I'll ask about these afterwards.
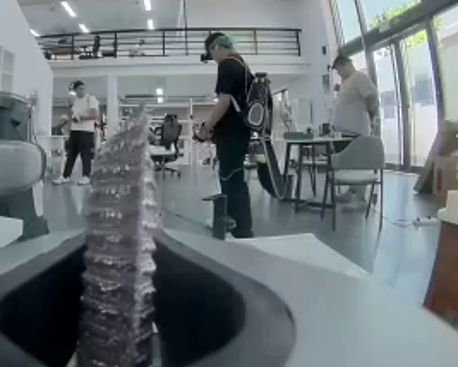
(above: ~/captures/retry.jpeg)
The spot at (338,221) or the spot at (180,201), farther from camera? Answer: The spot at (180,201)
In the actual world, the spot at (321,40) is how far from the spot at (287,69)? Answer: 1.12 meters
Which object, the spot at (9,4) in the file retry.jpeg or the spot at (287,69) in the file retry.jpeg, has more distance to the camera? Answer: The spot at (287,69) in the file retry.jpeg
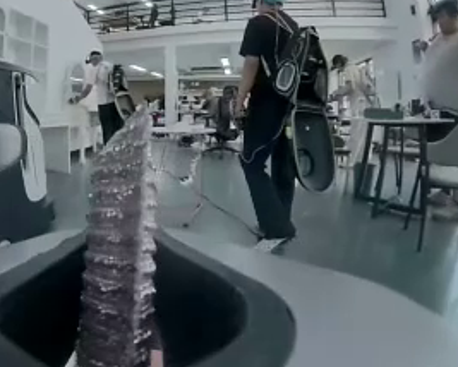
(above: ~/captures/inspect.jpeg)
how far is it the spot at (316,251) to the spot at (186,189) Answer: 1.37 meters
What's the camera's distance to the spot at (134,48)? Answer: 5.04 meters
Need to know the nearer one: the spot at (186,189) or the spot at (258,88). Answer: The spot at (258,88)
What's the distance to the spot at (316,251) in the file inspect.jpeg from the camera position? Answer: 1.73 meters
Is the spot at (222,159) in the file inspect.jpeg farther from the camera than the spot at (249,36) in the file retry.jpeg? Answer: Nope
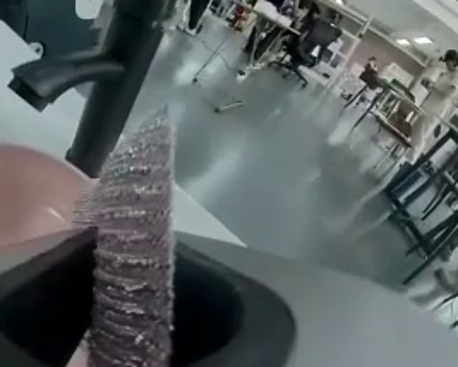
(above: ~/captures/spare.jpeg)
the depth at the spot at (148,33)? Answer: 0.15 meters
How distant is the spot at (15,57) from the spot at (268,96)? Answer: 2.47 meters
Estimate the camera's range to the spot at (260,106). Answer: 2.18 meters
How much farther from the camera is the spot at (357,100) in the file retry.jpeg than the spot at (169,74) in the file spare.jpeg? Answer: 0.92 meters
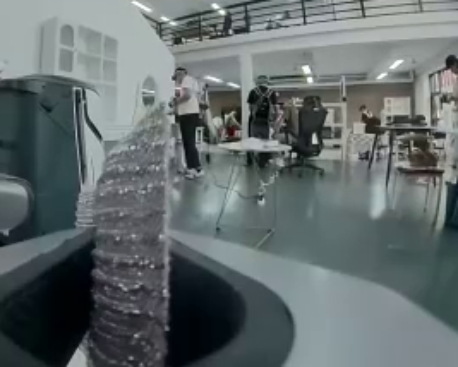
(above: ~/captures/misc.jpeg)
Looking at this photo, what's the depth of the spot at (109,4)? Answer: 2.53 meters
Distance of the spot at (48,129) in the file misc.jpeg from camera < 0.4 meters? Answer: Nope
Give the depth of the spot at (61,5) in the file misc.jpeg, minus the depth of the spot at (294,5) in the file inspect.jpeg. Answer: -3.20 meters
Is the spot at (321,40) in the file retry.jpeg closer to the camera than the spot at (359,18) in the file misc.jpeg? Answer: Nope
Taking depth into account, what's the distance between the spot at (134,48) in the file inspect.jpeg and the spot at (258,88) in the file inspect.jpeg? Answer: 4.84 meters
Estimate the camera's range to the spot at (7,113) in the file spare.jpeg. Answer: 0.21 meters
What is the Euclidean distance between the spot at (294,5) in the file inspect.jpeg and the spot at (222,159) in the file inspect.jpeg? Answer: 3.90 meters
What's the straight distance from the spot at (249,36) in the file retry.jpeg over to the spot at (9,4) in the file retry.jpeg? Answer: 5.75 meters
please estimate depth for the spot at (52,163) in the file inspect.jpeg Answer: 2.50 meters
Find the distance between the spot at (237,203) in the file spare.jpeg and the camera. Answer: 1.21 meters
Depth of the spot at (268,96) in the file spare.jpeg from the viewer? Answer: 2.52 meters
